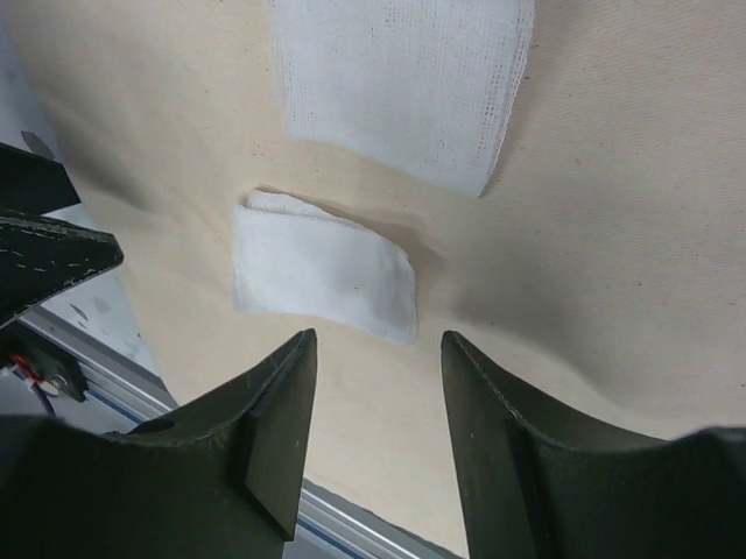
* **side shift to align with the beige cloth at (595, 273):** right by 6.0 cm
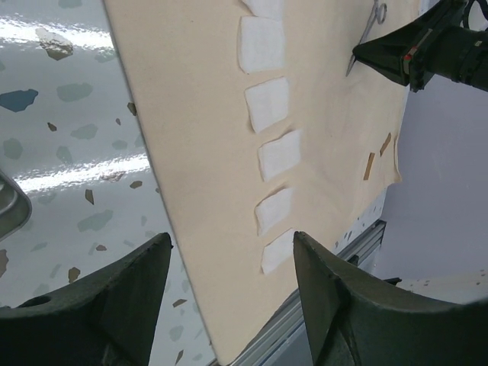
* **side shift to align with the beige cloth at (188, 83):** left by 4.0 cm
